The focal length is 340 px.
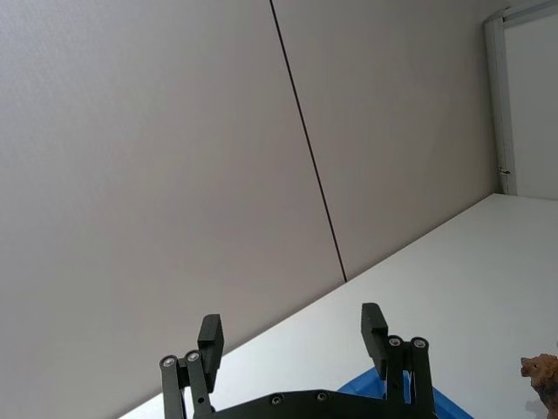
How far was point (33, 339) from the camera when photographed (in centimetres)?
39.7

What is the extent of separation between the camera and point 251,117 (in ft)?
1.596

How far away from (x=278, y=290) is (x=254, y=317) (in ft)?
0.183

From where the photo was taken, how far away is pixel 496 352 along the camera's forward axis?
38.8 cm

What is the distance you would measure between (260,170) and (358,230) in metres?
0.216

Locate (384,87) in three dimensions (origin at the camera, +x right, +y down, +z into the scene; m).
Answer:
(0.177, -0.198, 0.582)

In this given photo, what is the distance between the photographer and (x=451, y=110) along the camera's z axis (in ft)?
2.168

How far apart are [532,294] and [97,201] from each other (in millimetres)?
571

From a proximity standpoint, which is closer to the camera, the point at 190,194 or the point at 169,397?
the point at 169,397

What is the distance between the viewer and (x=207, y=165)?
1.535 ft

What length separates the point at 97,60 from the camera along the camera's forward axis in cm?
39.2

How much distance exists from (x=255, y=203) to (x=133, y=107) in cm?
20.5

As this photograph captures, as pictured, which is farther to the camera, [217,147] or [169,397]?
[217,147]

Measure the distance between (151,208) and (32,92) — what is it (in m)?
0.178

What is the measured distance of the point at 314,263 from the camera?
57.0 cm

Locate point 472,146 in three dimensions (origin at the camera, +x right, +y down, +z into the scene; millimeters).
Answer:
(397, -120, 704)

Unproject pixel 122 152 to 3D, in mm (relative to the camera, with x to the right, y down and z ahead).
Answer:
(-193, -64, 417)

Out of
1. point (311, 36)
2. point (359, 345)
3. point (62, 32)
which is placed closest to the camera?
point (62, 32)

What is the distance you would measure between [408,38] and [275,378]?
1.892 ft

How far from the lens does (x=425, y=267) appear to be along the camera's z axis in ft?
1.879

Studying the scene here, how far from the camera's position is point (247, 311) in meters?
0.524

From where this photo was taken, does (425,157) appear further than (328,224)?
Yes

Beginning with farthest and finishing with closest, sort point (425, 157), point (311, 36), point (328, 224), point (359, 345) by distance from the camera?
point (425, 157) → point (328, 224) → point (311, 36) → point (359, 345)
